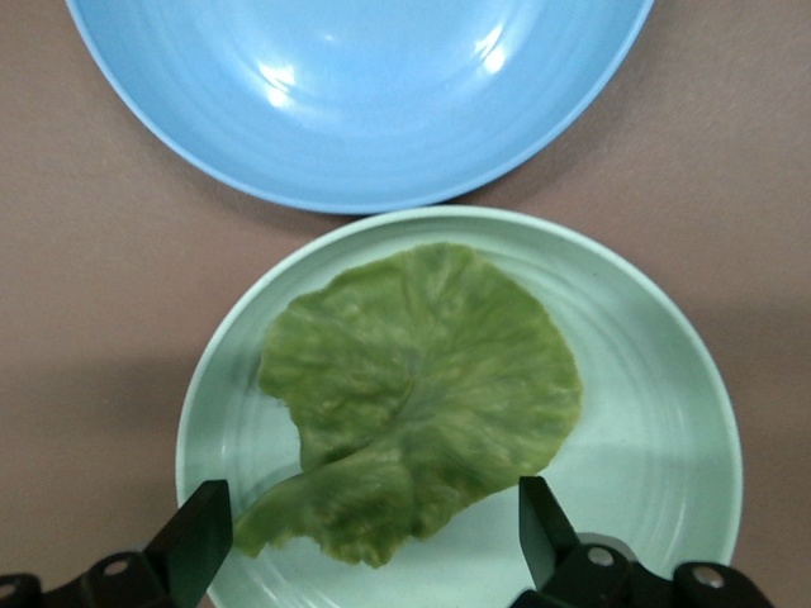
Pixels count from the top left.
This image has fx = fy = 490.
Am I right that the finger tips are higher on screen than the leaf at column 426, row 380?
no
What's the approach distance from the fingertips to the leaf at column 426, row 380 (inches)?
0.9 in
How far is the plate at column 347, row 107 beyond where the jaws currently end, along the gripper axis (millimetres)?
32 mm
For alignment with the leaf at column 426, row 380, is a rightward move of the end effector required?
yes
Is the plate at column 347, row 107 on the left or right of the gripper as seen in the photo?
left
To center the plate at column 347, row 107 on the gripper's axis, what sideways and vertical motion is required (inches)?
0.4 in left, then 5.1 in up
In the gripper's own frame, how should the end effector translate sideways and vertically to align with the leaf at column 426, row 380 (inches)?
0.7 in right, then 1.2 in up
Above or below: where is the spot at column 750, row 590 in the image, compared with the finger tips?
below
